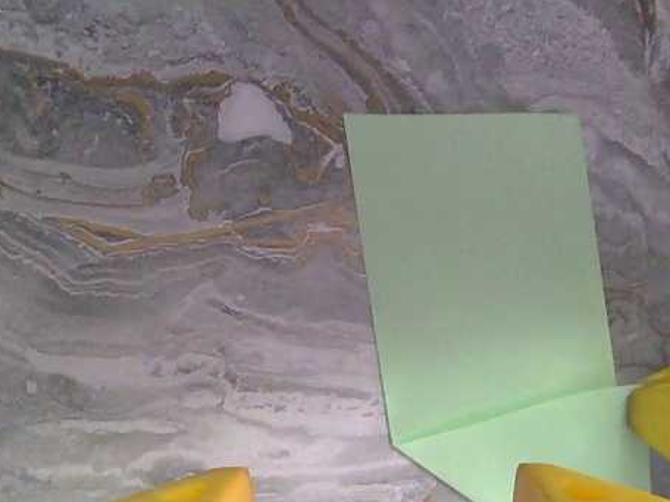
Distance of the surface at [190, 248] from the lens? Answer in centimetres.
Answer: 15.5 cm
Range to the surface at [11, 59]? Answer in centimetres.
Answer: 14.4 cm
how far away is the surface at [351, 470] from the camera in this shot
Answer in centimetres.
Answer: 16.5 cm
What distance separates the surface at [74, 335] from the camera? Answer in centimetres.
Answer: 14.1 cm
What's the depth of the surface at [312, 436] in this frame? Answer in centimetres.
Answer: 16.2 cm
